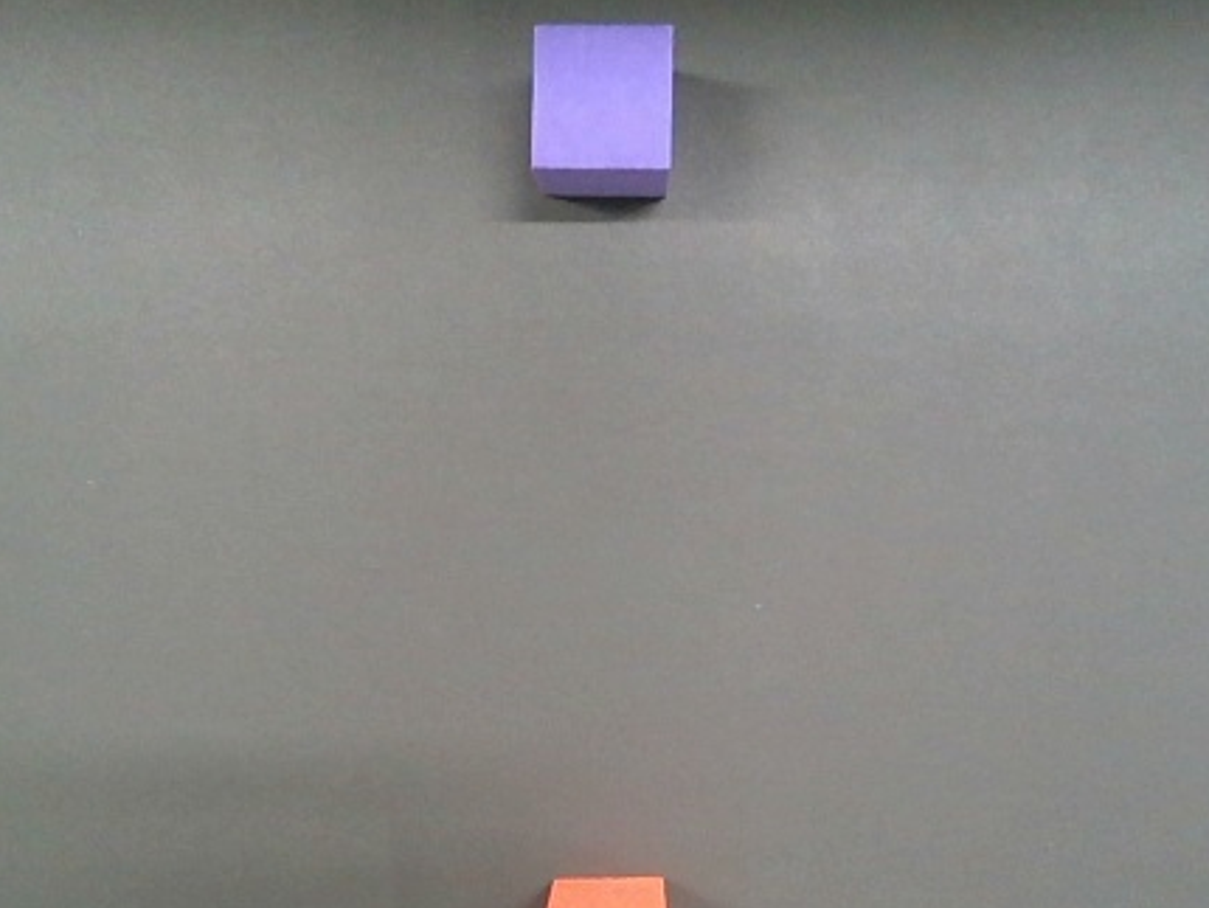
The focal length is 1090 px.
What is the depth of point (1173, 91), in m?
0.514
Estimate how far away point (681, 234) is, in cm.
53.4
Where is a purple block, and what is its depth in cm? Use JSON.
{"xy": [603, 77], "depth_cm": 47.4}
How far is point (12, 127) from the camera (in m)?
0.541
